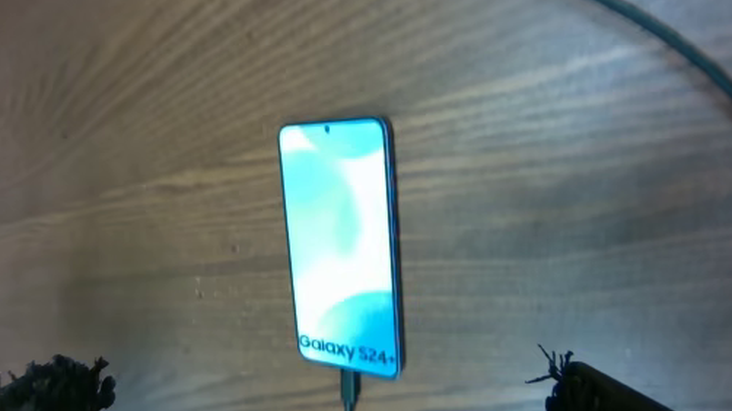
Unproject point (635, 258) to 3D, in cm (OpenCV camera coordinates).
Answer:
(12.5, 2.5, 22.9)

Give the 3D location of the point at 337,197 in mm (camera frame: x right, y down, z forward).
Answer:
(-18, -5, 285)

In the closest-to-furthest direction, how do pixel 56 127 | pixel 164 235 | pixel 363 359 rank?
pixel 363 359, pixel 164 235, pixel 56 127

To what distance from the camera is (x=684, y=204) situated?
8.56 inches

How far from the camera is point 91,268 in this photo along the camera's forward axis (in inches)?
16.84

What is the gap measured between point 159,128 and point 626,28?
0.31 m

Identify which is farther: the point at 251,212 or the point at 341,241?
the point at 251,212

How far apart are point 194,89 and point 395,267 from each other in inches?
7.51

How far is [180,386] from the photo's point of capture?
0.40m

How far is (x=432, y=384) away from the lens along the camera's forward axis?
28.8cm

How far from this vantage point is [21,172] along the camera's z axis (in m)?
0.46

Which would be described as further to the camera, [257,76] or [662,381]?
[257,76]

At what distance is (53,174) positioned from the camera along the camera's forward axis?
43.0 cm

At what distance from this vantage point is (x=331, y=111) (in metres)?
0.28

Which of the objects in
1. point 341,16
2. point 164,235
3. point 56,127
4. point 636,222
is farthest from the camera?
point 56,127

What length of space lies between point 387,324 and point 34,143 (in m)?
0.39

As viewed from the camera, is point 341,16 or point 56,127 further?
point 56,127

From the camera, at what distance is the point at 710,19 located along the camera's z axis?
0.20 meters

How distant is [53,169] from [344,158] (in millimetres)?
324

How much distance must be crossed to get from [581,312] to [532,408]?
0.06 metres

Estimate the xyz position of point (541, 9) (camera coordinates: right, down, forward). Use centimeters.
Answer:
(8.1, -9.1, 22.8)

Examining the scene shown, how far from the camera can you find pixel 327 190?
0.29 m

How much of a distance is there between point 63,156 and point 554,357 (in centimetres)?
43.2
